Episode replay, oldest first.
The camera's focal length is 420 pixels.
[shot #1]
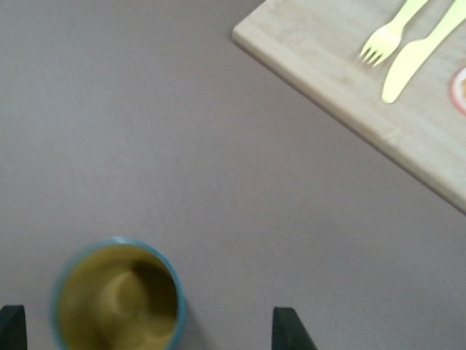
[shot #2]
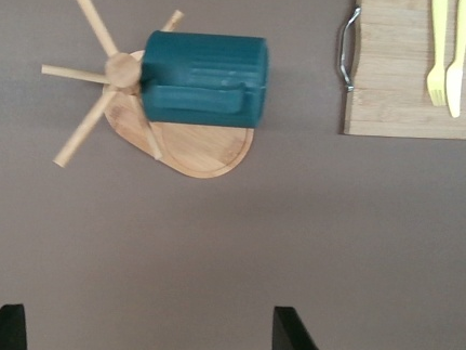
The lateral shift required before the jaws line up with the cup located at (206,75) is 3.5 cm to the right.
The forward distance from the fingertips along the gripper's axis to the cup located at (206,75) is 18.6 cm.
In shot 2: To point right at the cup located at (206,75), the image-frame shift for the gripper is up.
